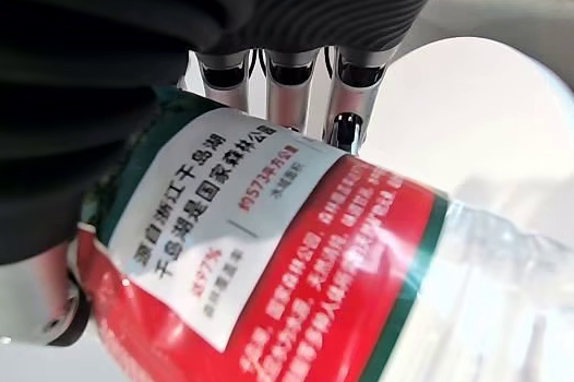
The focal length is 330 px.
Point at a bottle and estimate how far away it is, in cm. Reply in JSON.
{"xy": [262, 270], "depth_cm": 6.5}
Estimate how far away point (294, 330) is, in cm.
6.1
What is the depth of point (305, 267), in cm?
6.5
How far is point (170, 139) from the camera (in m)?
0.08
